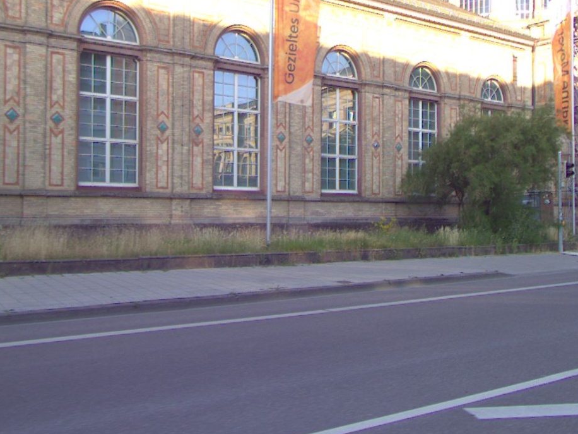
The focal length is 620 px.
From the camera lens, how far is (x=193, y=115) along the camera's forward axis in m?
21.3

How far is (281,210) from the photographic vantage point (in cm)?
2369

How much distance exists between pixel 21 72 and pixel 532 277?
14.9 m

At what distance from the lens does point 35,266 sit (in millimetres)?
12631

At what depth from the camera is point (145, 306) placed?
10.1m

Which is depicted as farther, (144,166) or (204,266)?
(144,166)

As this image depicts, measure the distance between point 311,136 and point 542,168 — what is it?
924 cm

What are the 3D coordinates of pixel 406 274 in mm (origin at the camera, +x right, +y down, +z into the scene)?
(2625, 1235, 14363)

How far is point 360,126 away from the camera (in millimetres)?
26205

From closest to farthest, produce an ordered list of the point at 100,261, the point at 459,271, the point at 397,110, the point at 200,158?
the point at 100,261, the point at 459,271, the point at 200,158, the point at 397,110

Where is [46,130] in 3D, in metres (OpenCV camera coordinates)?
(-7.40, -2.53, 18.32)

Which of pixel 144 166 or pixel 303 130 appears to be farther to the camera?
pixel 303 130

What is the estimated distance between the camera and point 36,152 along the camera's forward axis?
18.1m

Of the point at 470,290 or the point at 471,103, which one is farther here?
the point at 471,103

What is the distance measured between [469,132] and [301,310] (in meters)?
16.5

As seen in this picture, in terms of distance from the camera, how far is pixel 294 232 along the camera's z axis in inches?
799

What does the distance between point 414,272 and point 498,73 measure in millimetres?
20400

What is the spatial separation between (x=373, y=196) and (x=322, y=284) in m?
14.3

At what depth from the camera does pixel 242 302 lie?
1044cm

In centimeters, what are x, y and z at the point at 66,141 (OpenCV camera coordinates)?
(-690, -223, 1869)

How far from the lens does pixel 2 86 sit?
1751 cm

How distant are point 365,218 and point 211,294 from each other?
15654mm

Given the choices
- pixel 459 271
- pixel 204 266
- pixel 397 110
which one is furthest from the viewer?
pixel 397 110
